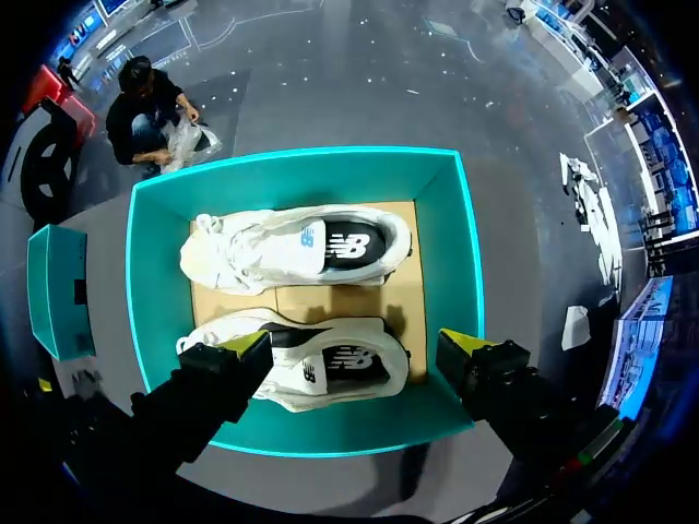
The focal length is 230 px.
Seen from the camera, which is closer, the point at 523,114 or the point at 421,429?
the point at 421,429

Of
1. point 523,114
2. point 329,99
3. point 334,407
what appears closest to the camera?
point 334,407

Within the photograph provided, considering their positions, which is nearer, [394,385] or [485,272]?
[394,385]

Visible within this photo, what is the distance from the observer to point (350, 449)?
0.169 metres

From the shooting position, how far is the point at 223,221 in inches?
11.74

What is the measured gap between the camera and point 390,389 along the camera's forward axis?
209 mm

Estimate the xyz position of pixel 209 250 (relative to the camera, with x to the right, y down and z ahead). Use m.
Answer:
(-0.200, -0.001, 0.275)

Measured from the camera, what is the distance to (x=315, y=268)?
0.254m

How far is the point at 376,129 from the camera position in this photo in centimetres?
120.8

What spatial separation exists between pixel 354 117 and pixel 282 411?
1.392 metres

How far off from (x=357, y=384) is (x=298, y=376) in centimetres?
6.9

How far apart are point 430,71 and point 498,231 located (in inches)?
67.46

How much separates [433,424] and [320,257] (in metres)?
0.233

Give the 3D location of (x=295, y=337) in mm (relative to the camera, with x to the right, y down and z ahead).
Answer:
(-63, 93, 230)

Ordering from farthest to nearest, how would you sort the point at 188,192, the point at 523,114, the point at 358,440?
the point at 523,114 > the point at 188,192 > the point at 358,440

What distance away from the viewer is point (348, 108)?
1212 mm

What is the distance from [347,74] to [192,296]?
161.4 centimetres

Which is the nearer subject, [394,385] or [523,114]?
[394,385]

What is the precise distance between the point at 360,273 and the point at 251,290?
15.7cm

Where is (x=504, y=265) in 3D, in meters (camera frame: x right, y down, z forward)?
(0.267, 0.026, 0.353)

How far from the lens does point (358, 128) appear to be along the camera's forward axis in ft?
3.935

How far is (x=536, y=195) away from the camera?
1.269 m

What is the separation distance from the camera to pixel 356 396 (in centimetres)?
20.7
